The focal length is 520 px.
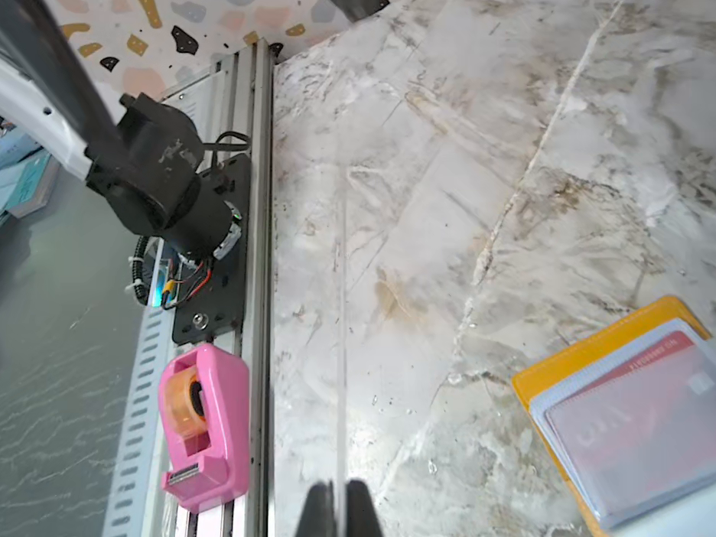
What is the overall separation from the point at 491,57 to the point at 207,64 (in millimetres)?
410

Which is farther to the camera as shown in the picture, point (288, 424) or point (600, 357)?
point (288, 424)

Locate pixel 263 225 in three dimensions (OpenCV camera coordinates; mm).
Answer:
(-91, -40, 483)

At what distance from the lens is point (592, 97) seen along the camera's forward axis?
1.311 feet

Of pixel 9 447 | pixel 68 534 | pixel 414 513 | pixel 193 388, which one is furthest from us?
pixel 9 447

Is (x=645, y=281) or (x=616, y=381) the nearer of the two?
(x=616, y=381)

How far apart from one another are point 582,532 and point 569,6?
398mm

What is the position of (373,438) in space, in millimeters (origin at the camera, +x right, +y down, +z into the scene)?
(9, 101, 344)

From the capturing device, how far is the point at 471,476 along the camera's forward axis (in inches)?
12.19

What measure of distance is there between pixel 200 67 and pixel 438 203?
455 millimetres

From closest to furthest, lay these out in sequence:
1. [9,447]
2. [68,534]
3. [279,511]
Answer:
[279,511] → [68,534] → [9,447]

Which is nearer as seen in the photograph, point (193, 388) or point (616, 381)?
point (616, 381)

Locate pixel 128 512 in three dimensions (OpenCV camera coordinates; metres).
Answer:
(-0.171, 0.167, 0.393)

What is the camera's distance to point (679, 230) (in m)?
0.33

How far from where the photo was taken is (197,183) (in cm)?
43.8

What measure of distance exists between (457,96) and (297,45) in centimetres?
31.3

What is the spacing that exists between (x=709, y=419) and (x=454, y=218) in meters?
0.20

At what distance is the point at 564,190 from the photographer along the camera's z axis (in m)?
0.37

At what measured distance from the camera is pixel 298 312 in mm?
420

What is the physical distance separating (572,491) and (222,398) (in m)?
0.22

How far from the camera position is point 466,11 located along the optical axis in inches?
20.27

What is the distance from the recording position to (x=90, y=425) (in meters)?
0.45

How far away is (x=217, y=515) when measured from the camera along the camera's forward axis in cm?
36.4
